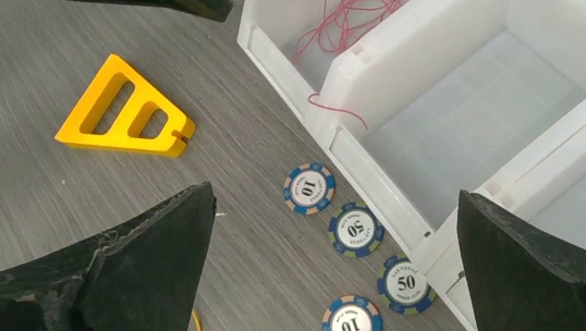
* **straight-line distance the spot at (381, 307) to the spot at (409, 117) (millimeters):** 139
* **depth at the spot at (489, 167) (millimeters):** 314
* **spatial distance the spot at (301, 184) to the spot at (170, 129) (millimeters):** 126
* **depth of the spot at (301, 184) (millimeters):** 361
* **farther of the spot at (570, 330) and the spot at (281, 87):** spot at (281, 87)
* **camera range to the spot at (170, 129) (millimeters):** 407
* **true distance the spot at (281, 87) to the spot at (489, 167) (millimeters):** 161
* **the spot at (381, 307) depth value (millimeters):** 311
